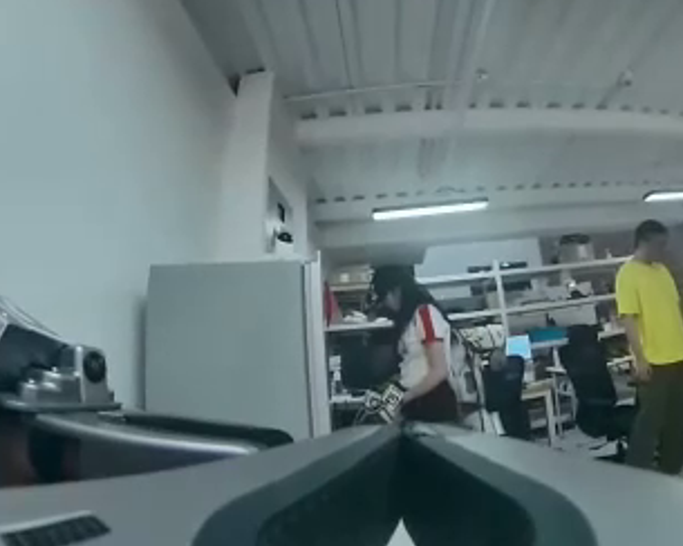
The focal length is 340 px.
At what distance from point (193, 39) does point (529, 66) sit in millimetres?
2063

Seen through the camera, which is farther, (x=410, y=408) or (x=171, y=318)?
(x=410, y=408)

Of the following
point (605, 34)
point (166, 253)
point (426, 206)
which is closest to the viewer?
point (166, 253)

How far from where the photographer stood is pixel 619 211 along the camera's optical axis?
361.0cm

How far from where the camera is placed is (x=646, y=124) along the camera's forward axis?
2.060m

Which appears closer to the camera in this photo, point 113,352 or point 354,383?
point 113,352

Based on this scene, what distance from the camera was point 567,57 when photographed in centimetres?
168.7

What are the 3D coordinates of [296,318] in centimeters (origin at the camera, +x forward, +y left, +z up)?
(101.8, 13.5, -13.7)

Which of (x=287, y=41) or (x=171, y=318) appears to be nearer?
(x=171, y=318)

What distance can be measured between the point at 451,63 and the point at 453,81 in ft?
0.560

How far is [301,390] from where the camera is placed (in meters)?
0.972

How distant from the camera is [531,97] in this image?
2129 mm

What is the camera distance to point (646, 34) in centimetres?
133.5

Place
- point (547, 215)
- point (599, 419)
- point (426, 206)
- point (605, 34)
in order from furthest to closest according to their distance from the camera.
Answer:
point (547, 215)
point (426, 206)
point (599, 419)
point (605, 34)

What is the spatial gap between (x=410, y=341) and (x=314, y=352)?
0.715m

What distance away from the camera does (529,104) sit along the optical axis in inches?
87.00

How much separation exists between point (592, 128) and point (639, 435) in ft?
7.735

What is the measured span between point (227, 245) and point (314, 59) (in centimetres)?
126.1

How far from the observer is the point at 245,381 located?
0.979 m

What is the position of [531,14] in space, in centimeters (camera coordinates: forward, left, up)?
(143.3, -104.5, 150.4)

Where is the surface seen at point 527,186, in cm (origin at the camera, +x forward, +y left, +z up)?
(357.9, -221.5, 103.9)

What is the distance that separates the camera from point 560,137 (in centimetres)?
257.2

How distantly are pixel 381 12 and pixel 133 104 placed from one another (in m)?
1.348
